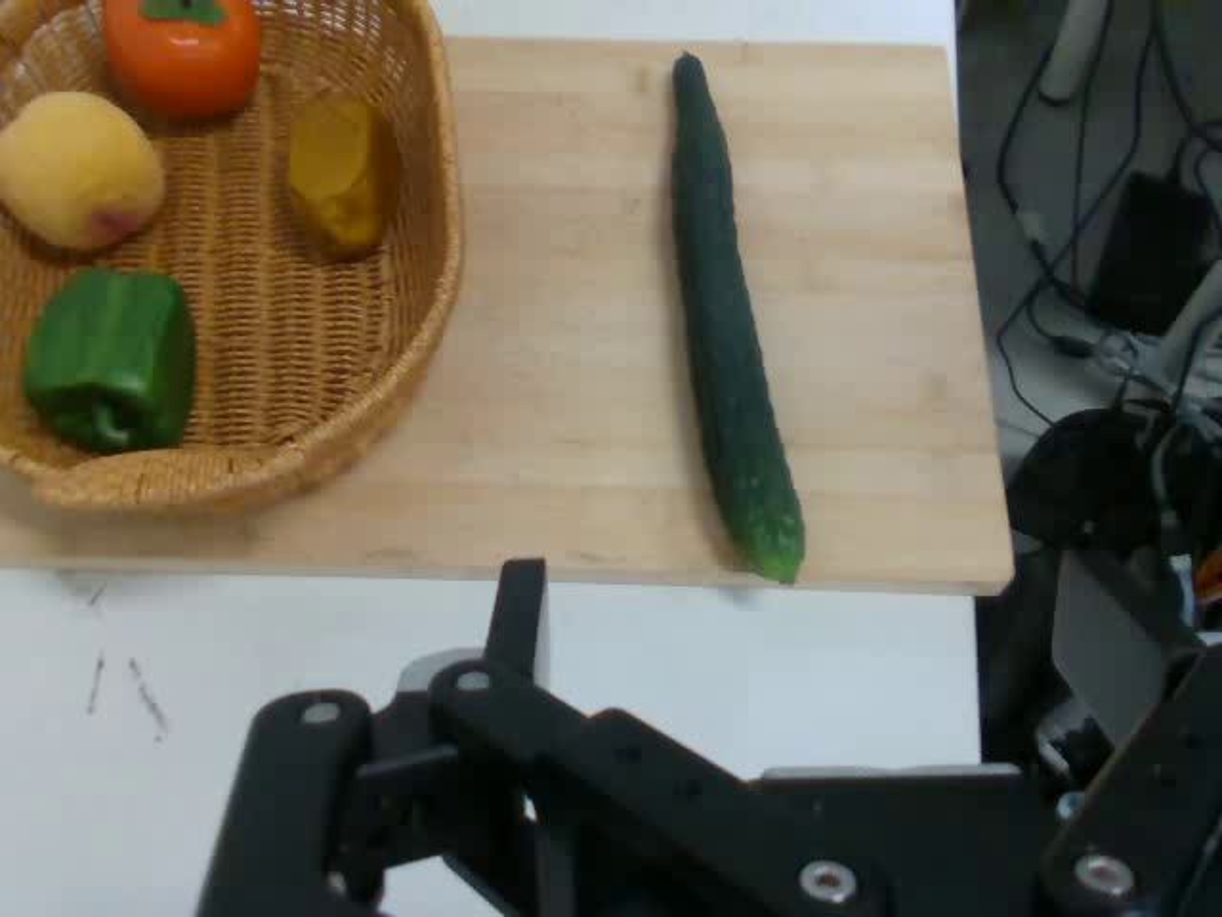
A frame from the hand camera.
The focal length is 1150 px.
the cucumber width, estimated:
1.5 inches
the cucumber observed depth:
23.3 inches
